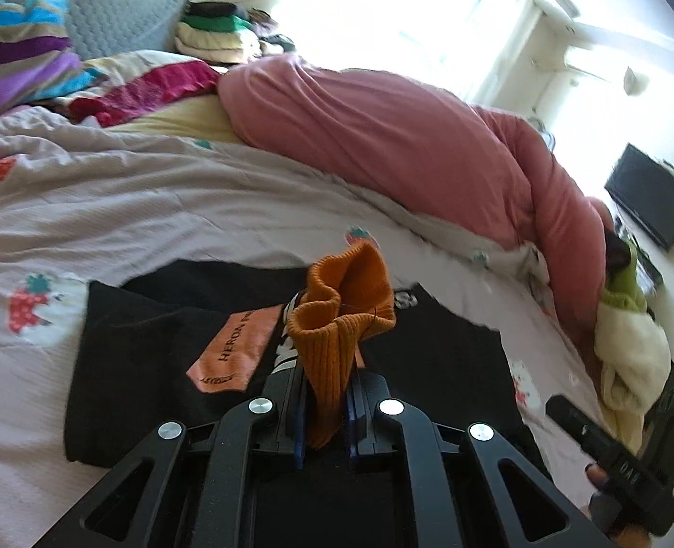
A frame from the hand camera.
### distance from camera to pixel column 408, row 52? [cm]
219.4 cm

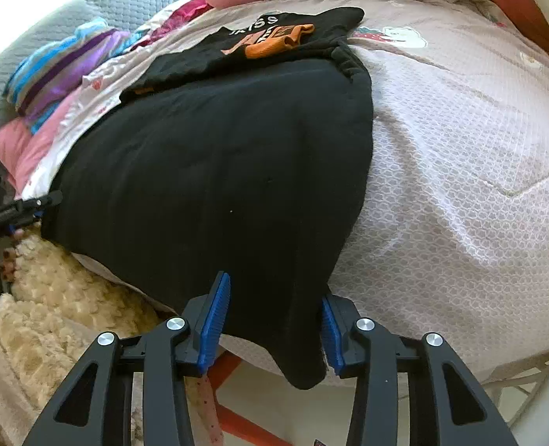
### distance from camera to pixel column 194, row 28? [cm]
45.6 cm

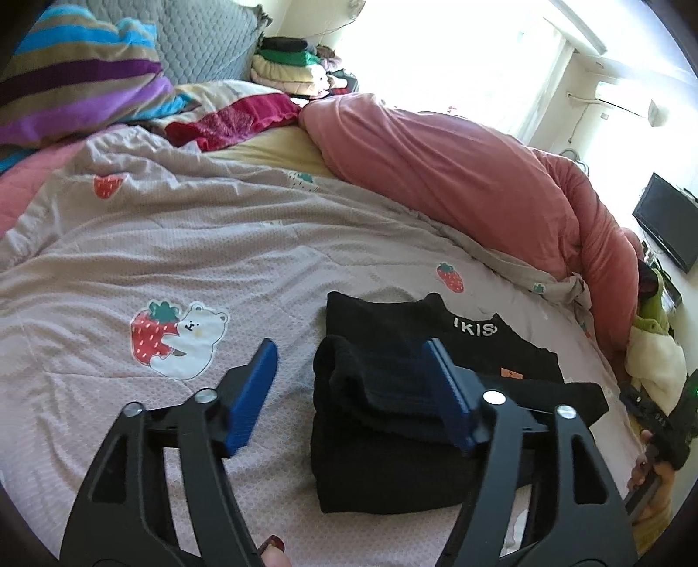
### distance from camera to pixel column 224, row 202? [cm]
35.1 cm

